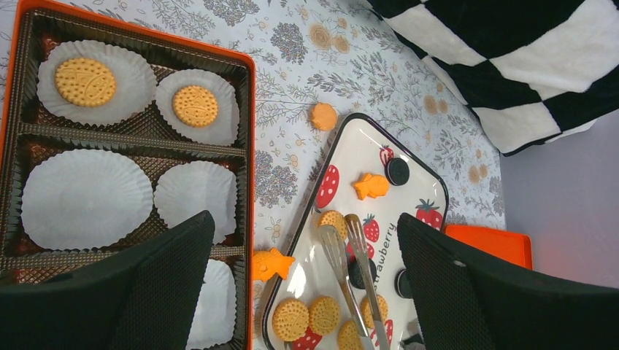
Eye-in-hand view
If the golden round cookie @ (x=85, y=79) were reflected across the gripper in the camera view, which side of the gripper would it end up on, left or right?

Right

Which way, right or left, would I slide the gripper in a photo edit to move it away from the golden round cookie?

Right

